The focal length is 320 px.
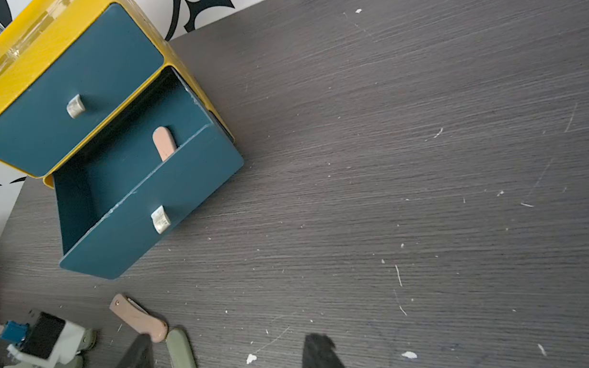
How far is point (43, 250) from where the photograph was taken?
511 millimetres

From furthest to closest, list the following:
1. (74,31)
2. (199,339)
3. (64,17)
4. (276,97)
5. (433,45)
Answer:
1. (276,97)
2. (433,45)
3. (199,339)
4. (64,17)
5. (74,31)

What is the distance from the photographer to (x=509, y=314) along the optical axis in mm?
269

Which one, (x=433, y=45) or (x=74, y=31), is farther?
(x=433, y=45)

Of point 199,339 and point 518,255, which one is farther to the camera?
point 199,339

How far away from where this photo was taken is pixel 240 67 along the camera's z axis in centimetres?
50.4

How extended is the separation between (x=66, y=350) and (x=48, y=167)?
0.17m

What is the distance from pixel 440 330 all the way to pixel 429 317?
10 mm

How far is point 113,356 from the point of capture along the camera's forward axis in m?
0.37

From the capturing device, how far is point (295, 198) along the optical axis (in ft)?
1.21

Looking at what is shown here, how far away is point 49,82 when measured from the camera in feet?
0.81

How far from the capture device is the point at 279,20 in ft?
1.69

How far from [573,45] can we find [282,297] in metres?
0.34

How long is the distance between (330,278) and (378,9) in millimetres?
332

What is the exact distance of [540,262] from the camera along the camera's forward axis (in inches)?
10.86

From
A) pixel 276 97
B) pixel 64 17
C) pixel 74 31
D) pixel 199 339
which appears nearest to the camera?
pixel 74 31

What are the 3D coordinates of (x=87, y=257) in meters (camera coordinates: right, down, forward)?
(-0.193, 0.064, 0.274)

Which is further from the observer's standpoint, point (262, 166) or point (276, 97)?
point (276, 97)

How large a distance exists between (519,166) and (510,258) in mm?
75

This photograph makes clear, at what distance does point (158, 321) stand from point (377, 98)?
34.7 centimetres

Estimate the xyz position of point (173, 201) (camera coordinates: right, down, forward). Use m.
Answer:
(-0.114, 0.015, 0.286)

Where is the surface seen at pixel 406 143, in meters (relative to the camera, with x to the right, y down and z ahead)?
(0.109, -0.040, 0.351)

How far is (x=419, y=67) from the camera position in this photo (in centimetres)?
38.3
